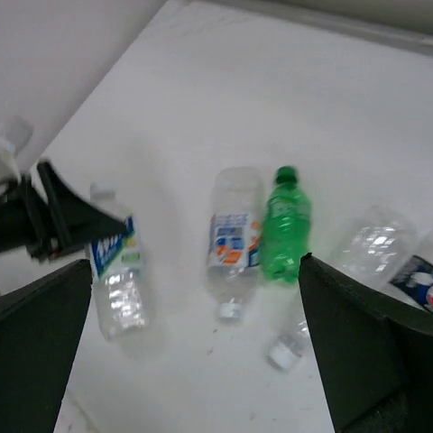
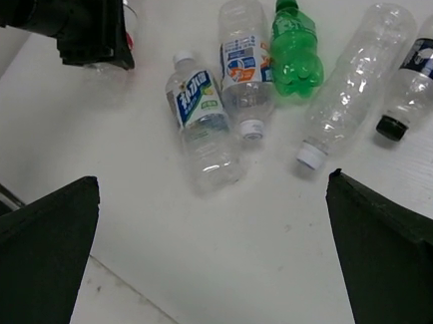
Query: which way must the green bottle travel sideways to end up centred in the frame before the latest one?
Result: left
